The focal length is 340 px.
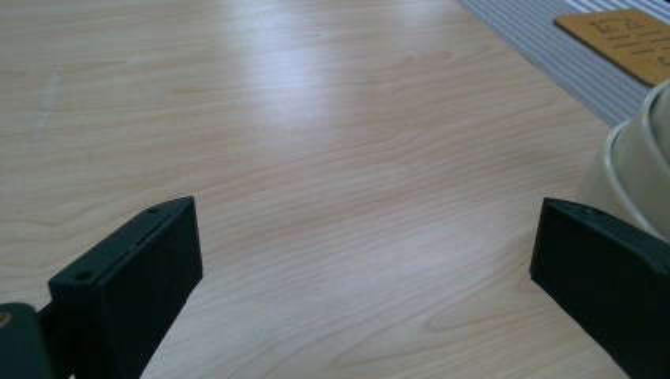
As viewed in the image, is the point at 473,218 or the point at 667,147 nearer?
the point at 667,147

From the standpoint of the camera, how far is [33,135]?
9.05 inches

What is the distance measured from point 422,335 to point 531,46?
33.5 centimetres

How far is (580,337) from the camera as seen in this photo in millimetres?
175

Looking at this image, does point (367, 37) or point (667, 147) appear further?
point (367, 37)

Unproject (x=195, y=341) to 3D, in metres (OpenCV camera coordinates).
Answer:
(-0.066, 0.072, 0.160)

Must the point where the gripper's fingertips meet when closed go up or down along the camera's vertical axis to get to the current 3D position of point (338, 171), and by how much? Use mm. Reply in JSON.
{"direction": "up", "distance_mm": 20}

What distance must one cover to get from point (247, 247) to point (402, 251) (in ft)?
0.288

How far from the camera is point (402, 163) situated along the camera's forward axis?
24.0 cm

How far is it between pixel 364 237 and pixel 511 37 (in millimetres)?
309

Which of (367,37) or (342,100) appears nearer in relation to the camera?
(342,100)

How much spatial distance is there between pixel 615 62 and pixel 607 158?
0.857 feet

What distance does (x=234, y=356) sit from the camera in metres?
0.158

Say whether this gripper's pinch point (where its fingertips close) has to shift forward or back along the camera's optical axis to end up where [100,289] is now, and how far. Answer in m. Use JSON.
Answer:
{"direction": "back", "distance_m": 0.056}

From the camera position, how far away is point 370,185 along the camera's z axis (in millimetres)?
226

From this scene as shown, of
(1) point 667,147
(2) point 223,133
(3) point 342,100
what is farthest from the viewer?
(3) point 342,100

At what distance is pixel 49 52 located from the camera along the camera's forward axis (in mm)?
288

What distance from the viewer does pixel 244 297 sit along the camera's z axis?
0.572ft

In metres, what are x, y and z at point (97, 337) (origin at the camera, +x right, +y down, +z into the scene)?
(-0.041, 0.026, 0.059)

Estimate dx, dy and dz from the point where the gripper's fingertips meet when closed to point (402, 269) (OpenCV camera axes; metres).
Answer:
(0.028, 0.037, 0.077)

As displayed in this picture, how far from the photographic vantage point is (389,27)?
1.181 ft

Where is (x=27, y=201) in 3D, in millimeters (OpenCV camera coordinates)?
(-179, 7, 198)

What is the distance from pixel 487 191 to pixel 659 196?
0.098 metres

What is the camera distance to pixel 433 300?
18.1cm

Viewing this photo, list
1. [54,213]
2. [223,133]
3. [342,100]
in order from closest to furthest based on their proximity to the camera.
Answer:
1. [54,213]
2. [223,133]
3. [342,100]

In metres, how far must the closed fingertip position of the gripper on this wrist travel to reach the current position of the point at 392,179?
0.121

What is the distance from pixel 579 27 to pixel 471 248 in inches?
13.69
